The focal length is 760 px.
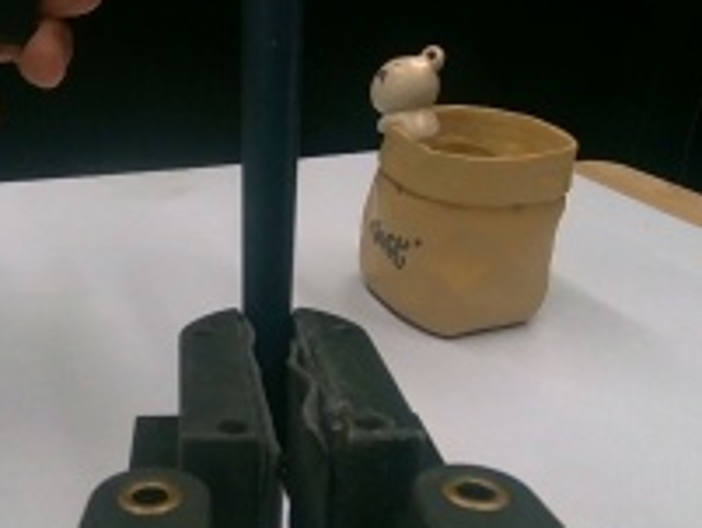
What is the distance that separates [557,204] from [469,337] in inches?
2.44

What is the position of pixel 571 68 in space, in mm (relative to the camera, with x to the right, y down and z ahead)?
(325, -296, 1275)

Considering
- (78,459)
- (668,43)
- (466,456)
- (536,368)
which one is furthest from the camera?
(668,43)

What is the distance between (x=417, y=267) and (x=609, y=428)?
92 mm

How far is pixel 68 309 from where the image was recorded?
31.5cm

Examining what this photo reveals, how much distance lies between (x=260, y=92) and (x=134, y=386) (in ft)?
0.677

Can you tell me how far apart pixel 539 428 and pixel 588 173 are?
1.278 ft

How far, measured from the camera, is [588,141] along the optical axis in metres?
1.374

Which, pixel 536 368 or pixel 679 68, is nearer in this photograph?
pixel 536 368

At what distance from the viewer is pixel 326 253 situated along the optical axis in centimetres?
39.4

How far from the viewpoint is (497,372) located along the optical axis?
303 millimetres

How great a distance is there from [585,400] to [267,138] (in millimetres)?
237

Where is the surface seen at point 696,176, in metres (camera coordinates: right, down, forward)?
(0.587, -0.147, 1.477)

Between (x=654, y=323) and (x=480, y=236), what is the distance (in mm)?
101

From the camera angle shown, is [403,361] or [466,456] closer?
[466,456]

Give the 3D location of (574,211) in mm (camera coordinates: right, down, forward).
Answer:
(126, -29, 479)

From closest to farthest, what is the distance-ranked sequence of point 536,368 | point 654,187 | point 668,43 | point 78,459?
point 78,459
point 536,368
point 654,187
point 668,43

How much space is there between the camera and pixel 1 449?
22.7 cm

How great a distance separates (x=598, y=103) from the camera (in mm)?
1347

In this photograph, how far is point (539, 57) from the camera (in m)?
1.224

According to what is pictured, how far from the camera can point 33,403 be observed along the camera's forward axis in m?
0.251

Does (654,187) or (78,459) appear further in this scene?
(654,187)

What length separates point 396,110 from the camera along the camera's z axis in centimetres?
32.5
